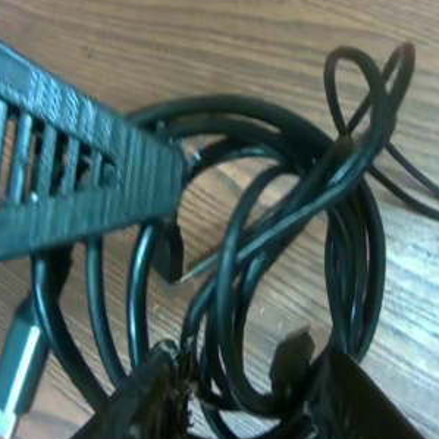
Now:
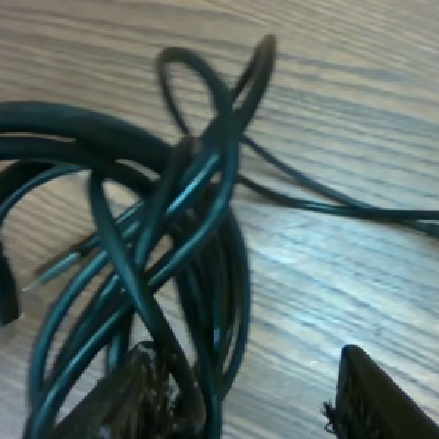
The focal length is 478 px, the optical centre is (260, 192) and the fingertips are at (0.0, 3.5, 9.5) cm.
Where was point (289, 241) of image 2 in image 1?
[423, 253]
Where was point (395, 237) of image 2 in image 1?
out of view
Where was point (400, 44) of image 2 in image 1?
out of view
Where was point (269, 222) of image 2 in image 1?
[404, 233]
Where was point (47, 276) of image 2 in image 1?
[197, 271]
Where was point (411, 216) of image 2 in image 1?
out of view
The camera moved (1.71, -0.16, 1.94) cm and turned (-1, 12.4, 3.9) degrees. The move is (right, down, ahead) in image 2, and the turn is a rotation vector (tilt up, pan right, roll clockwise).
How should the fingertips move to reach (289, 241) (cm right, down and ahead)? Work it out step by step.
In image 1: (423, 253)
Lens distortion: small
Without the rotation = (423, 253) rotated by (1, -12.4, -3.9) degrees = (317, 235)
Shift in x = 317 - 289 = 28 px
Pixels from centre = 317 - 260 = 57 px
Depth = (focal length * move right - pixels from centre * move ahead) / shift = (478 * 1.71 - 57 * 1.94) / 28 = (817.38 - 110.58) / 28 = 706.8 / 28 = 25.2 cm
Right of the camera = (x - centre x) * depth / focal length = (289 - 260) * 25.2 / 478 = 1.5 cm
Down from the camera = (y - centre y) * depth / focal length = (241 - 192) * 25.2 / 478 = 2.6 cm
Offset = (right, down, depth) - fingertips = (1.5, 2.6, 25.2) - (0.0, 3.5, 9.5) = (1.5, -0.9, 15.7) cm
Is that point where the fingertips would close? no
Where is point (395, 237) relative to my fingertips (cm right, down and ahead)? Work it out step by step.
In image 1: out of view, so can't triangulate
Depth by eye ≈ 25.2 cm
Right of the camera = (x - centre x) * depth / focal length = (395 - 260) * 25.2 / 478 = 7.1 cm
Down from the camera = (y - centre y) * depth / focal length = (237 - 192) * 25.2 / 478 = 2.4 cm
Offset = (right, down, depth) - fingertips = (7.1, 2.4, 25.2) - (0.0, 3.5, 9.5) = (7.1, -1.1, 15.7) cm
Is that point where the fingertips would close? no
